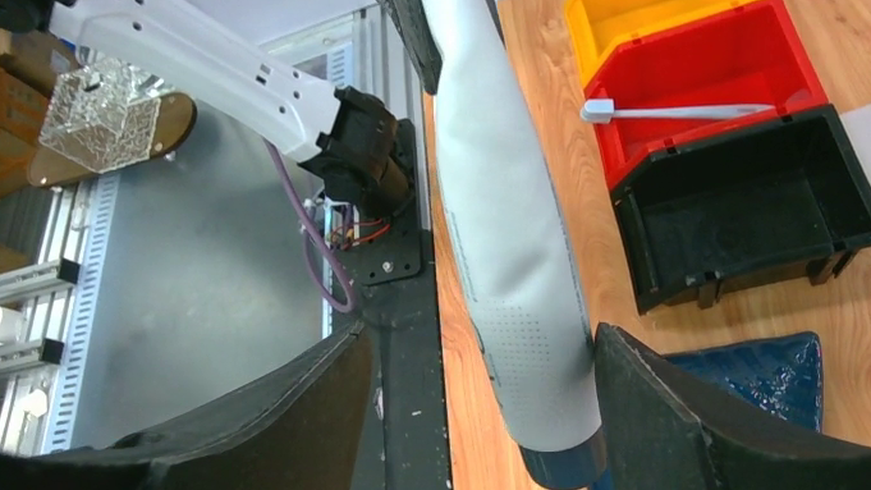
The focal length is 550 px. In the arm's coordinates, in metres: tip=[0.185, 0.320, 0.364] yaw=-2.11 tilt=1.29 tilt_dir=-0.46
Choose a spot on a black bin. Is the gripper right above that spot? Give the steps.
Black bin: at (748, 210)
Spot straight below the gripper: (589, 450)
Error right in the picture ~ 0.157 m
Error up in the picture ~ 0.200 m
Picture right, in the arm's axes = (cos(yaw), sin(yaw)) = (cos(-2.11), sin(-2.11)) = (-0.513, -0.858)
Picture up, in the arm's axes = (-sin(yaw), cos(yaw)) = (0.858, -0.513)
Move = error right * picture right + error up * picture up = 0.157 * (-0.513, -0.858) + 0.200 * (0.858, -0.513) = (0.091, -0.237) m
Target = tip + move = (0.185, 0.320) + (0.091, -0.237) = (0.276, 0.083) m
Distance to move = sqrt(0.091**2 + (-0.237)**2) = 0.254 m
Lined up (within 0.02 m)? 0.254 >= 0.02, so no
